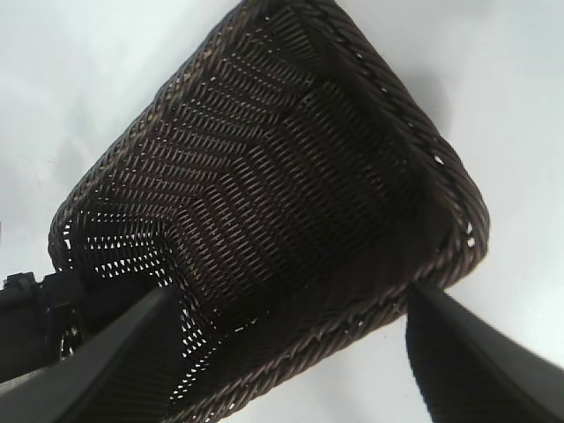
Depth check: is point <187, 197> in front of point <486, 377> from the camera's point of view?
no
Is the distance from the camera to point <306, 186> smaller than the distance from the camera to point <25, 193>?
yes
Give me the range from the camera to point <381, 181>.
about 0.308 m
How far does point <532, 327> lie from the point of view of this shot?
about 0.287 m
